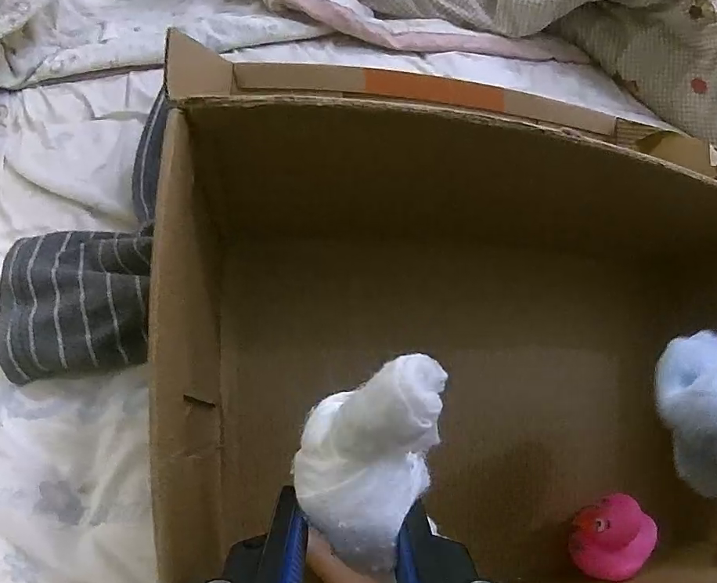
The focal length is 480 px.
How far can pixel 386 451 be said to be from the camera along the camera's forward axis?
96 mm

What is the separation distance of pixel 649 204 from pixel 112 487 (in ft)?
0.932

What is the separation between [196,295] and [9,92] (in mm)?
437

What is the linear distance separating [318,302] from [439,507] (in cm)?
11.2

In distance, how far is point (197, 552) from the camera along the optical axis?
0.426 feet

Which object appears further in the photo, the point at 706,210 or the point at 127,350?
the point at 127,350

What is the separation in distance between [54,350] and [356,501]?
201 millimetres

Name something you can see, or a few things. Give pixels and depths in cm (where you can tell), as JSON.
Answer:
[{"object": "grey striped cloth", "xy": [73, 311], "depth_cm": 22.6}, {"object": "open cardboard box", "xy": [190, 327]}, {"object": "white rolled sock", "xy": [370, 452], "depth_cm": 9.7}, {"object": "pink rubber duck", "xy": [613, 538], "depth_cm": 18.0}]

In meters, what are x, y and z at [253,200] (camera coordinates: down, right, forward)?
(-0.037, -0.041, 0.188)

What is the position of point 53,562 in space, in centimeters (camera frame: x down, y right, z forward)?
(12.2, -14.7, 16.8)

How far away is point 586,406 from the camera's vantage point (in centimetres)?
23.4

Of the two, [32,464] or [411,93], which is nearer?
[32,464]

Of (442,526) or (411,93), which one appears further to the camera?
(411,93)

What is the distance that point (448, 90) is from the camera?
311 millimetres

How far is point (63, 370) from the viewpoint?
0.728 feet

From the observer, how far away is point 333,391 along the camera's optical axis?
215 millimetres

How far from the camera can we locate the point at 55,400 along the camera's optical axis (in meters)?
0.217

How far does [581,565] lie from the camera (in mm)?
191
